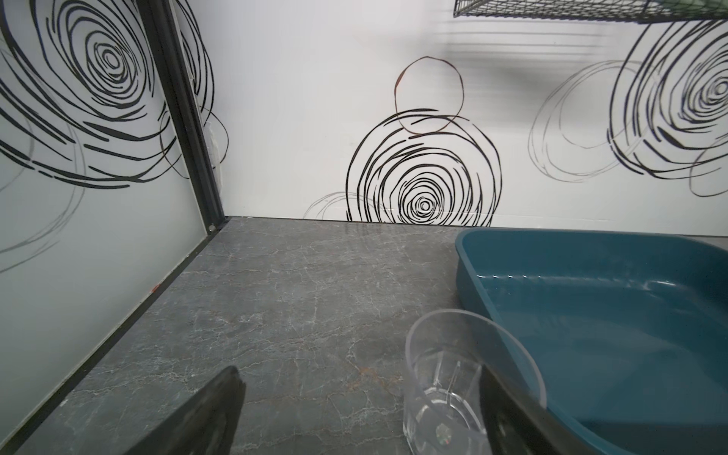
For alignment with the dark teal plastic bin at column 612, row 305, the direction of travel is right.
